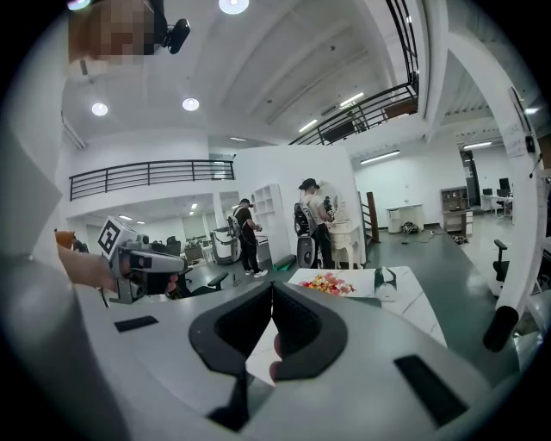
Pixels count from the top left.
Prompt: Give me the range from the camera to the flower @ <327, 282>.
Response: About 1.3 ft.

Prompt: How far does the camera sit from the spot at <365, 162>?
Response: About 11.0 ft.

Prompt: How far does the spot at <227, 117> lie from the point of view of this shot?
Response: About 15.8 ft.

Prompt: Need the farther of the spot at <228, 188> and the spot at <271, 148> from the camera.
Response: The spot at <228, 188>.

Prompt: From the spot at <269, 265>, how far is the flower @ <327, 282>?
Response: About 8.9 ft.

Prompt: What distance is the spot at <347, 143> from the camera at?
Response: About 9.8 ft.

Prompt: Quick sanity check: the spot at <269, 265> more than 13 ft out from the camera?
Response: No.

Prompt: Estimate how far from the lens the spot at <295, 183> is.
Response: About 8.9 ft.

